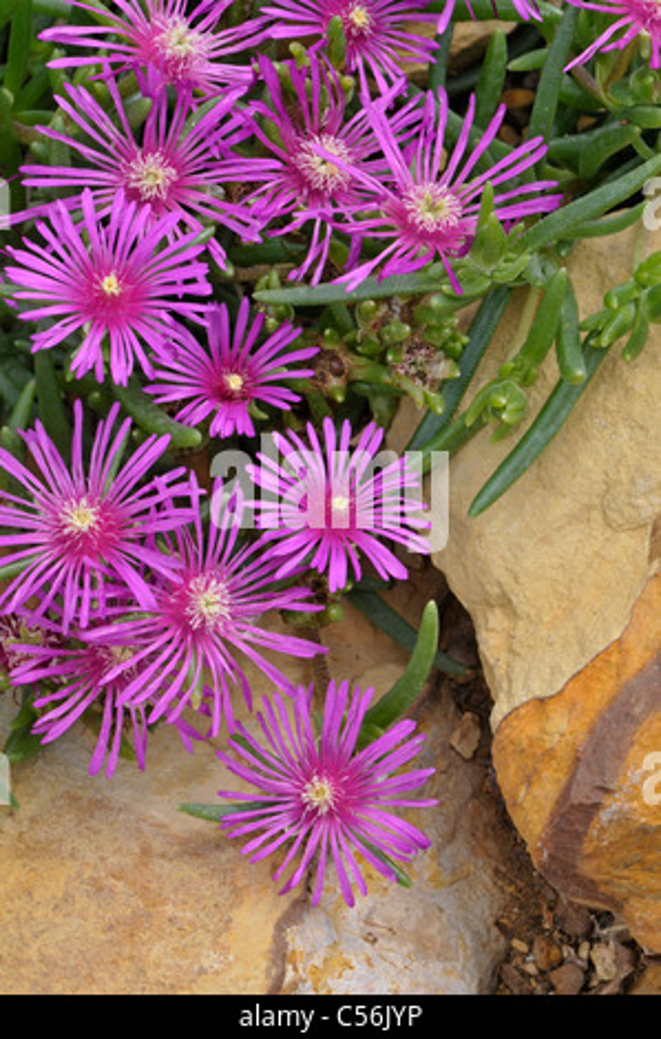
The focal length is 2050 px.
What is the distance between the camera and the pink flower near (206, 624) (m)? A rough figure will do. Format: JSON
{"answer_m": 0.45}
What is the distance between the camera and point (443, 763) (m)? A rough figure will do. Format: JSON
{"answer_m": 0.51}
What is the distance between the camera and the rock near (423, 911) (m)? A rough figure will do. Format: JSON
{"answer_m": 0.49}
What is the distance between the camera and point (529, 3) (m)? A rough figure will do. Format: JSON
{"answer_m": 0.46}
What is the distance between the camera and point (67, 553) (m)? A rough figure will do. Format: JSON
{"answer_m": 0.45}
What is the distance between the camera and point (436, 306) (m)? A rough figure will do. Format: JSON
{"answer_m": 0.46}
